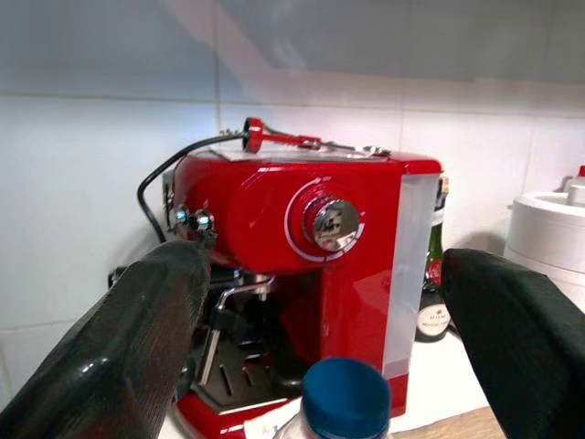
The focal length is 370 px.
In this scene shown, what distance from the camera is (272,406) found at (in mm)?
353

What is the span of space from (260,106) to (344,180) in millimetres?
225

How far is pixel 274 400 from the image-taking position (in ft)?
1.17

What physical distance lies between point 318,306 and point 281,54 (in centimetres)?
31.9

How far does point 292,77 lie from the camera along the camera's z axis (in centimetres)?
48.2

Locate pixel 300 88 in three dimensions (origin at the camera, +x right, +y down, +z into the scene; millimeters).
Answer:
(6, -174, 489)

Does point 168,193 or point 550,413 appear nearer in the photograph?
point 550,413

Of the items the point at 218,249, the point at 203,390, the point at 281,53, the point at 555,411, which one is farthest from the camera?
the point at 281,53

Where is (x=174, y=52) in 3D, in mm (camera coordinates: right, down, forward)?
(-139, -193, 424)

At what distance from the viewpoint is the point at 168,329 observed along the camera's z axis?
0.227 feet

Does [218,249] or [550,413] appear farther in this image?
[218,249]

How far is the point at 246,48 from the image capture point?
452 mm

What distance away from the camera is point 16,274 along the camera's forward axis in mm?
418

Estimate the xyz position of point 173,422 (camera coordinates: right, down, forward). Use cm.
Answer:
(-12.2, 20.3, 37.2)

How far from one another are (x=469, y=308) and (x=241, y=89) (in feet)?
1.42

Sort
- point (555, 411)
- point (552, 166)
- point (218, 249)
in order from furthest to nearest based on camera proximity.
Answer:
point (552, 166) → point (218, 249) → point (555, 411)

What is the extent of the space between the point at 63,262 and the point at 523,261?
22.93 inches

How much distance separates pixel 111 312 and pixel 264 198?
0.720ft

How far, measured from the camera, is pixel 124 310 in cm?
6.3

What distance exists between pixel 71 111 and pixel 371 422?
428 millimetres

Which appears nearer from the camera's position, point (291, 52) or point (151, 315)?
point (151, 315)

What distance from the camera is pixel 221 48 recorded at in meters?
0.44

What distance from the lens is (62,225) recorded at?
0.42m
